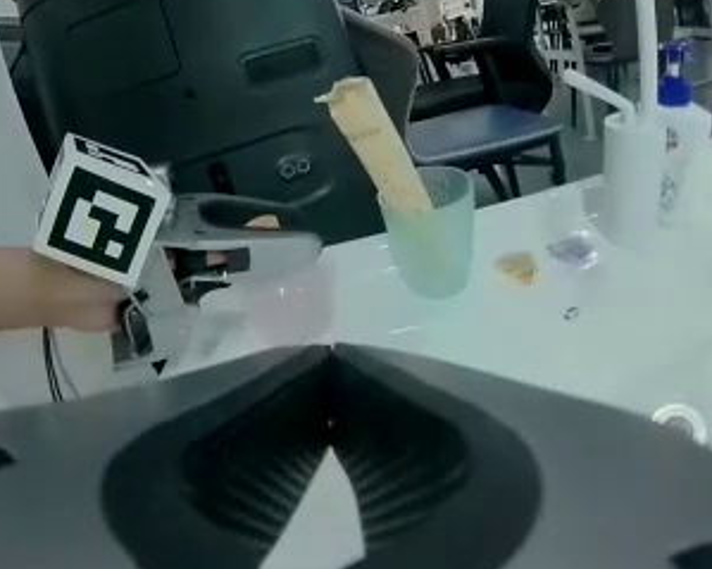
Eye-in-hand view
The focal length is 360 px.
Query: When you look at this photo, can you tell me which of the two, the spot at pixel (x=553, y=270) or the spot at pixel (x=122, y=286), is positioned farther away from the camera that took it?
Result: the spot at pixel (x=553, y=270)
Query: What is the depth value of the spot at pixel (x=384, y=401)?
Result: about 9.3 centimetres
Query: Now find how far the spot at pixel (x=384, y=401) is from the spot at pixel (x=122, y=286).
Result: about 18.5 centimetres
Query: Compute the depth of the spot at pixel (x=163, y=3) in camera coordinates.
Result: about 33.9 centimetres
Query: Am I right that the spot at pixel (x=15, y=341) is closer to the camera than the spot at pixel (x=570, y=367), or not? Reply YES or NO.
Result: NO
